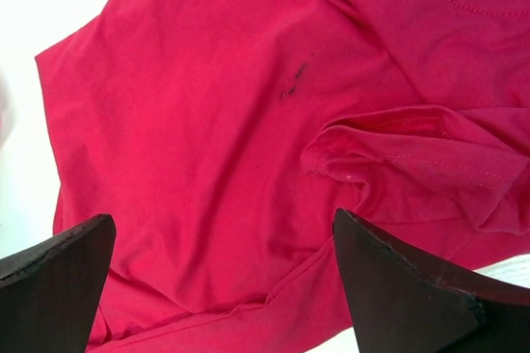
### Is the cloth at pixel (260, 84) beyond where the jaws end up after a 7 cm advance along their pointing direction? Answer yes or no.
yes

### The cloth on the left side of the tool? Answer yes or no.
no

